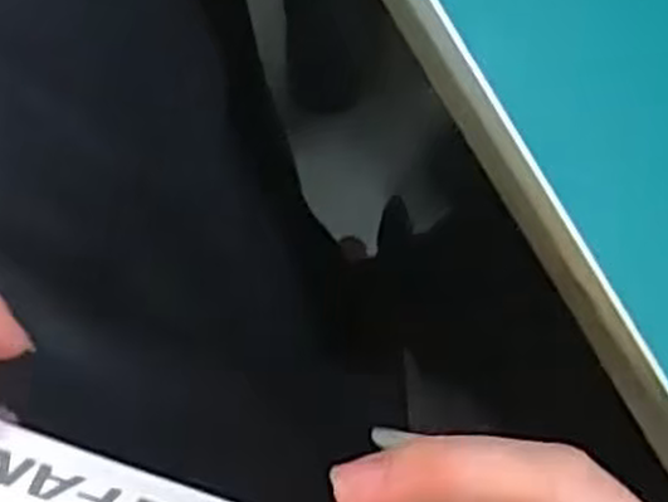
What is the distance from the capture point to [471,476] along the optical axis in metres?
0.207

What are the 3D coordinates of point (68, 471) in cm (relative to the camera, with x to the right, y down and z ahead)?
(-5.6, 4.6, 20.7)

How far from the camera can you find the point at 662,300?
2.986ft

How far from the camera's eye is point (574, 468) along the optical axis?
20.6cm

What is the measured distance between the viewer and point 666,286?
90.5cm

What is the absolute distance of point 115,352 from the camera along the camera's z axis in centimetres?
40.7

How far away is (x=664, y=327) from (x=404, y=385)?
0.548 m

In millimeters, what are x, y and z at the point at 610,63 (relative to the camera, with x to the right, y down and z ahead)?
(256, -174, 912)

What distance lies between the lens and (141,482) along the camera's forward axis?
0.699 ft

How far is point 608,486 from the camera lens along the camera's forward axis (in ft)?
0.679

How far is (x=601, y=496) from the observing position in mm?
204

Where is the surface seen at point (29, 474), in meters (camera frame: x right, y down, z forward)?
(-0.062, 0.046, 0.202)

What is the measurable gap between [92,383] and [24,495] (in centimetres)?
20.6

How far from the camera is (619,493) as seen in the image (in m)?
0.206
